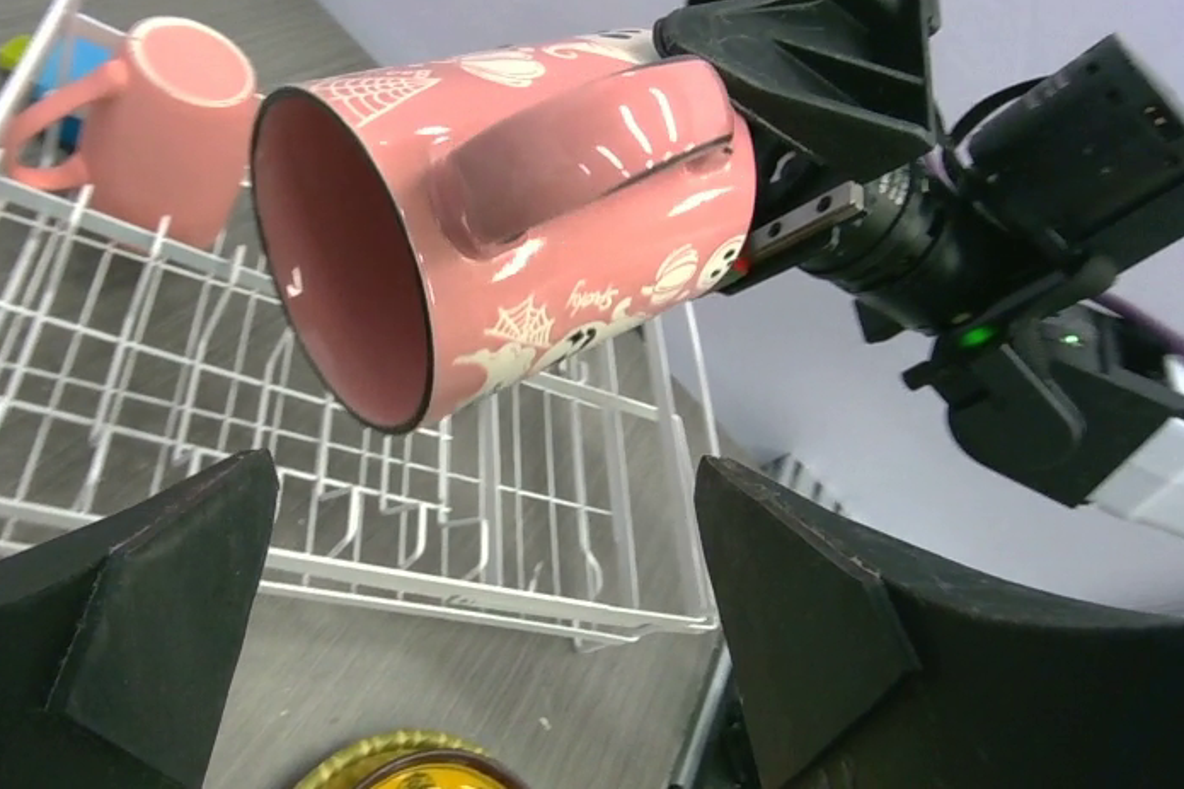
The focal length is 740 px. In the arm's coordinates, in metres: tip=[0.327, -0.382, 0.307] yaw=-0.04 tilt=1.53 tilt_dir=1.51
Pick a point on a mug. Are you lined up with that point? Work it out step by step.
Mug: at (503, 193)
Where the gripper would land if lowered straight down: (173, 735)
Gap right in the image ~ -0.020 m, ignoring height (the point only appears right of the landing spot because of the viewpoint)
Gap up in the image ~ 0.031 m
Image right, in the arm's axes = (cos(yaw), sin(yaw)) = (cos(-0.04), sin(-0.04)) = (0.999, -0.040)
Image up, in the arm's axes = (-sin(yaw), cos(yaw)) = (0.040, 0.999)
Move = gap right * image right + gap up * image up = -0.020 * (0.999, -0.040) + 0.031 * (0.040, 0.999) = (-0.019, 0.032) m
New position = tip + move = (0.327, -0.382) + (-0.019, 0.032) = (0.308, -0.350) m
Length of the move = sqrt((-0.019)**2 + 0.032**2) = 0.037 m
Lined up (within 0.02 m)? 0.037 >= 0.02, so no
